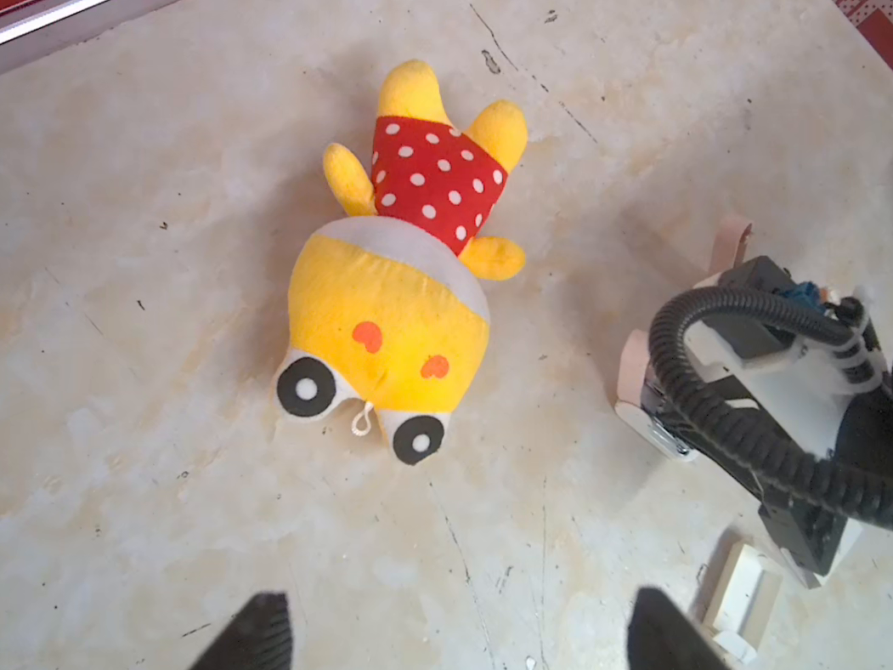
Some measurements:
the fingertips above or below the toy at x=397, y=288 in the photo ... below
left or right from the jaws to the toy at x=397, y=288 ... left
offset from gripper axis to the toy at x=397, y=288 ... left 1.1 inches; down 1.6 inches
